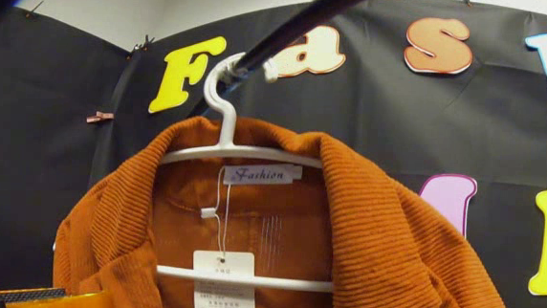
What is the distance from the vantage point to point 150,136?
99.2 cm

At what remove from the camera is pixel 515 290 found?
44.7cm

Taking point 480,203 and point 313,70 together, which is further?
point 313,70

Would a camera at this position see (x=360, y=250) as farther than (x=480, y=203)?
No

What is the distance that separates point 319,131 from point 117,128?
0.788 meters

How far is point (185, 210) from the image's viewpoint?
0.732 ft

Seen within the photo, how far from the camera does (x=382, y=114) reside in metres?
0.728

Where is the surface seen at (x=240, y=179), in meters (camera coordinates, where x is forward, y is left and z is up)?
(0.217, 0.024, -0.019)

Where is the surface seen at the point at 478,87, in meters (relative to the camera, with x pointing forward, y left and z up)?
(0.666, -0.507, 0.238)

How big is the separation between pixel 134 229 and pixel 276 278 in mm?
110

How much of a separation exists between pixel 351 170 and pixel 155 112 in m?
0.987

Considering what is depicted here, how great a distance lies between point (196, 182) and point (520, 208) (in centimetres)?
67.4

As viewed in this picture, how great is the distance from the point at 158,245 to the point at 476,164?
670mm

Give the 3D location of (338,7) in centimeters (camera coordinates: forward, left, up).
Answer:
(15.5, -2.7, 9.8)

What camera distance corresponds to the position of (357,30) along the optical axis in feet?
2.858

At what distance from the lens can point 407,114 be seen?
27.72 inches

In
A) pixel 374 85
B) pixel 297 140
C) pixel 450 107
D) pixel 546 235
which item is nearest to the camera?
pixel 297 140

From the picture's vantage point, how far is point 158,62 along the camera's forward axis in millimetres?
1129

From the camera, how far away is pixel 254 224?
0.206m

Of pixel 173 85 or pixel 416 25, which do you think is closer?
pixel 416 25

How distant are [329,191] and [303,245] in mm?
49

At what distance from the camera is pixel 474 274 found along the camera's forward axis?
138 mm

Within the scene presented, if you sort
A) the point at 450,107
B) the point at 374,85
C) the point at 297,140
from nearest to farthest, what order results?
the point at 297,140
the point at 450,107
the point at 374,85
